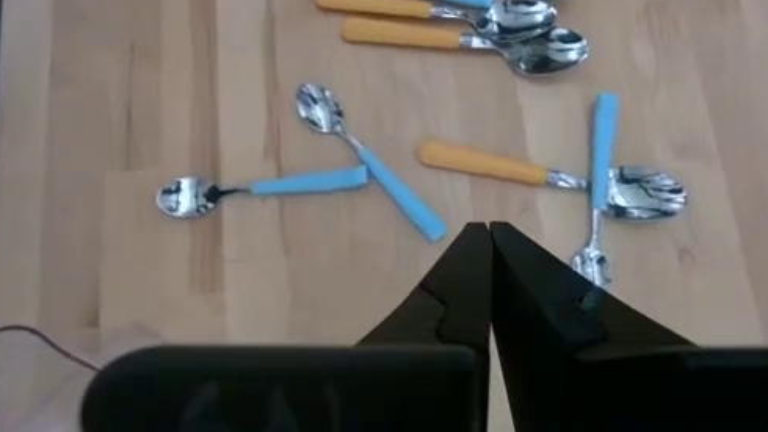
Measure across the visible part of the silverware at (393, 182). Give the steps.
True size ≈ 15.6 cm
Opposite edges: (298, 88), (445, 234)
Size in the image = √((445 - 298)² + (234 - 88)²) = 207 px
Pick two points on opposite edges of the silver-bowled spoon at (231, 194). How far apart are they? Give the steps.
True size ≈ 15.2 cm
Opposite edges: (155, 199), (359, 186)
Size in the image = √((359 - 155)² + (199 - 186)²) = 204 px
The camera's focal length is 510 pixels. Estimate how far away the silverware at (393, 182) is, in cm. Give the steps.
Distance = focal length × true size / size in the image = 510 × 15.6 / 207 = 38.4 cm
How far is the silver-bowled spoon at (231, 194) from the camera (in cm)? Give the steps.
Distance = focal length × true size / size in the image = 510 × 15.2 / 204 = 38.0 cm
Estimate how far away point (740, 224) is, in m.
0.364
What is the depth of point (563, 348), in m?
0.060
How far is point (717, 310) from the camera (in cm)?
35.2
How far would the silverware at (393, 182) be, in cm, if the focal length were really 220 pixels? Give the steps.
Distance = focal length × true size / size in the image = 220 × 15.6 / 207 = 16.6 cm
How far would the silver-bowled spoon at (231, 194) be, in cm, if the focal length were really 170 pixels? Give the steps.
Distance = focal length × true size / size in the image = 170 × 15.2 / 204 = 12.7 cm
